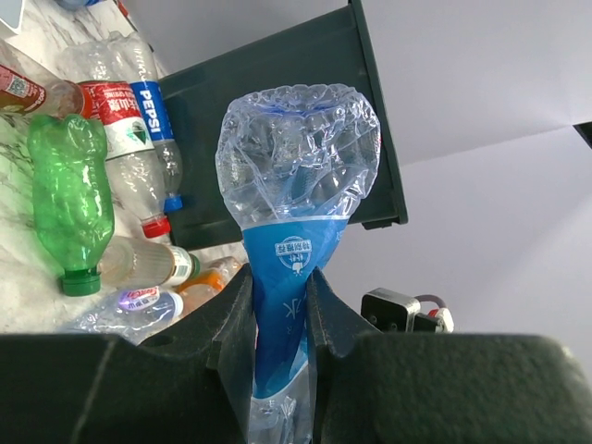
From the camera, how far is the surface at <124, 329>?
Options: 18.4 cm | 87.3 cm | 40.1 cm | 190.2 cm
40.1 cm
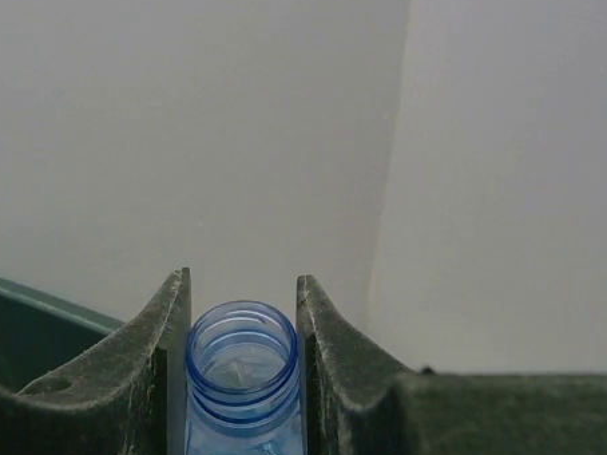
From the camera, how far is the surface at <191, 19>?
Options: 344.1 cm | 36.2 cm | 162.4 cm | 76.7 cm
36.2 cm
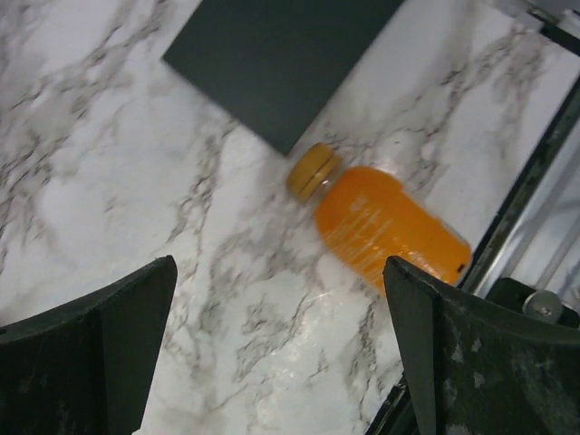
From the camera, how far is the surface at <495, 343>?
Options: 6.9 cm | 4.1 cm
6.9 cm
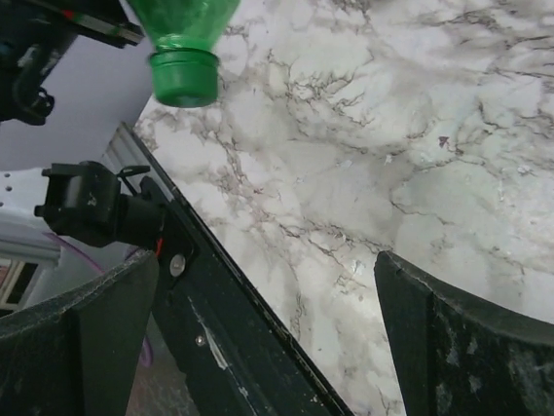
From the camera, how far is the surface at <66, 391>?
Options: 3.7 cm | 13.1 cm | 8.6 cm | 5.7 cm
8.6 cm
